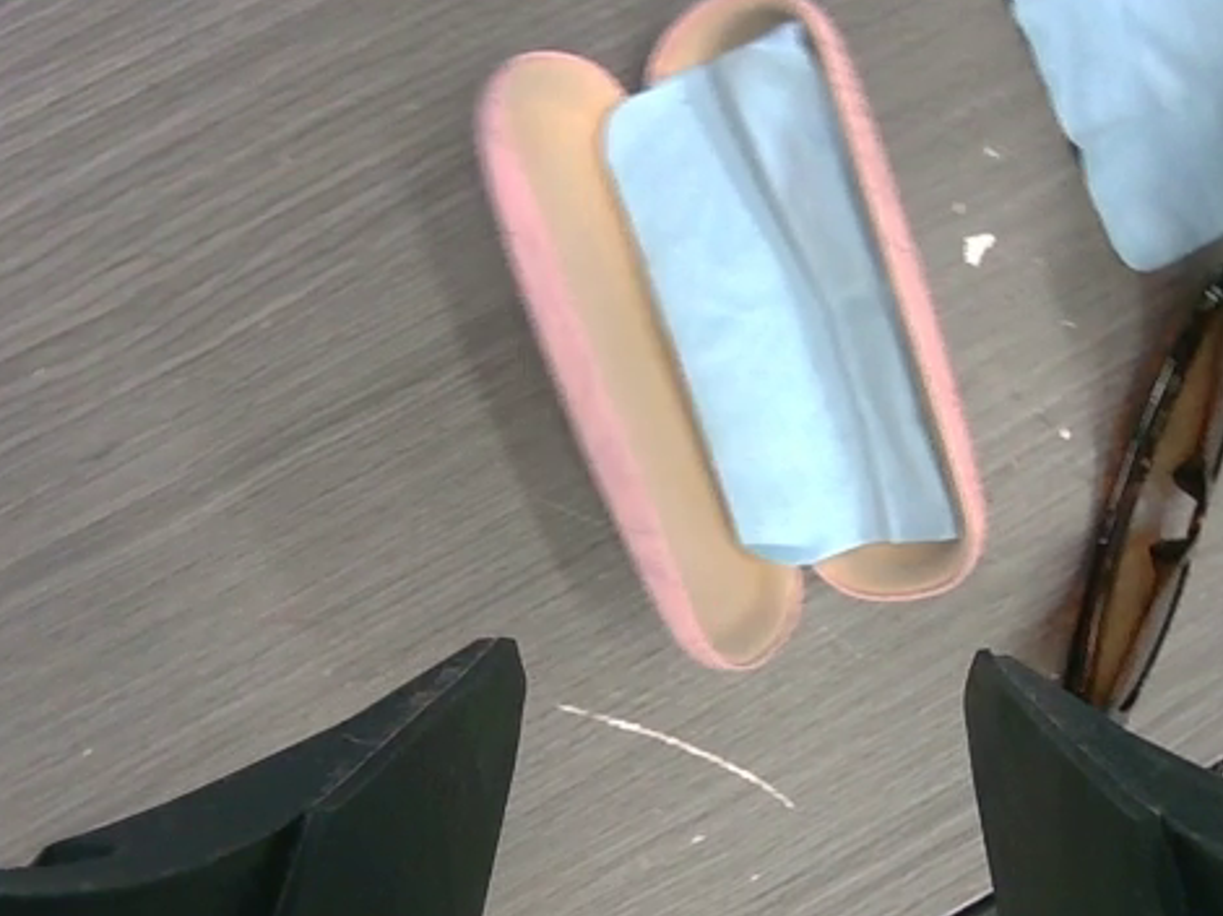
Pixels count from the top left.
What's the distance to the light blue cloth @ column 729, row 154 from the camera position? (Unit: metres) 0.270 m
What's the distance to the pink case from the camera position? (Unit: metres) 0.274 m
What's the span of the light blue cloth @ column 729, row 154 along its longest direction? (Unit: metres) 0.134 m
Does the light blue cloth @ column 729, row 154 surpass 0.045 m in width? yes
